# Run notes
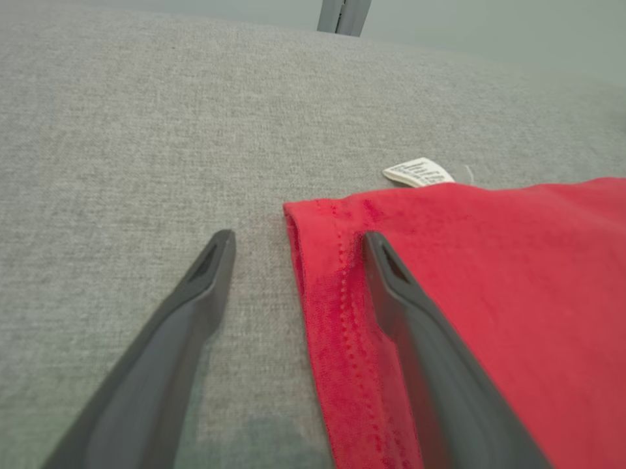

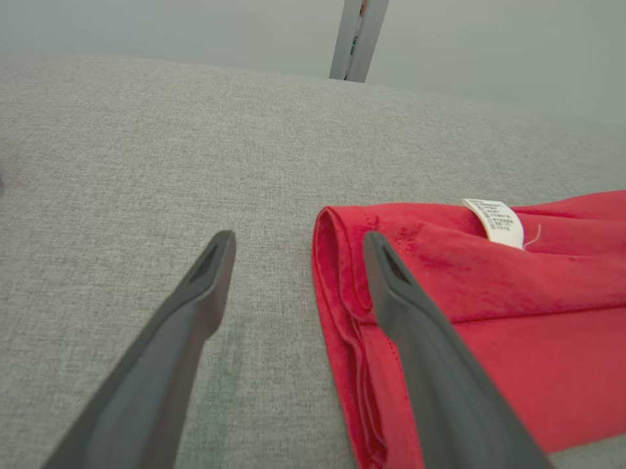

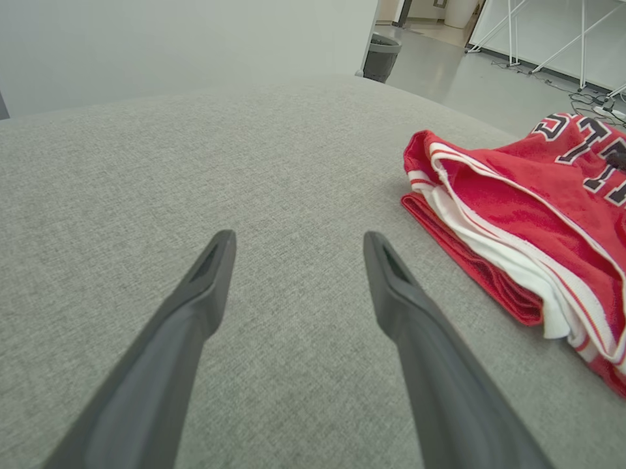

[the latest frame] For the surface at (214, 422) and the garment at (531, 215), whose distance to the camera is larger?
The garment at (531, 215).
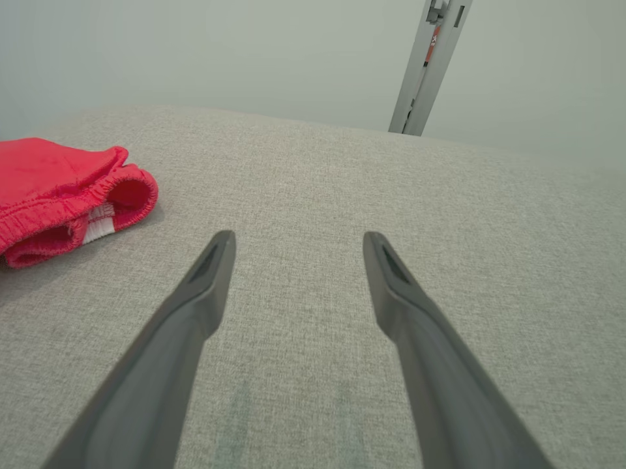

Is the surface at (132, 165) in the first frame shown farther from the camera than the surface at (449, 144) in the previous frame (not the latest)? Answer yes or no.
No.
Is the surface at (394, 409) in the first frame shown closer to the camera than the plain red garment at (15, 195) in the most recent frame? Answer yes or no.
Yes.
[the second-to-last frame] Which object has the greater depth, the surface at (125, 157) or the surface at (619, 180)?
The surface at (619, 180).
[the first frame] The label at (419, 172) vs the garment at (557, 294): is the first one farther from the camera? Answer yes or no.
Yes.
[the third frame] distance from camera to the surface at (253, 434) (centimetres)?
11.0 cm.
